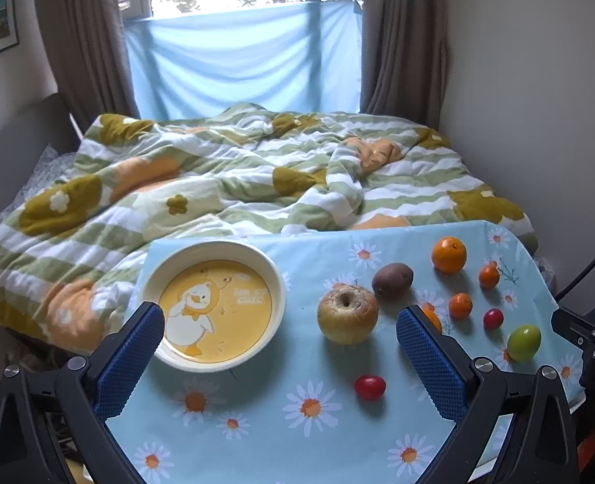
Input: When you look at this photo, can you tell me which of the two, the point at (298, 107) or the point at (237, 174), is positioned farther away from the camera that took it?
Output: The point at (298, 107)
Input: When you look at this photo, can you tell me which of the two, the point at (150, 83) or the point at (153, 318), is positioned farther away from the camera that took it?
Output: The point at (150, 83)
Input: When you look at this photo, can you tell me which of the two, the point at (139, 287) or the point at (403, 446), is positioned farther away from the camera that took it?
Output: The point at (139, 287)
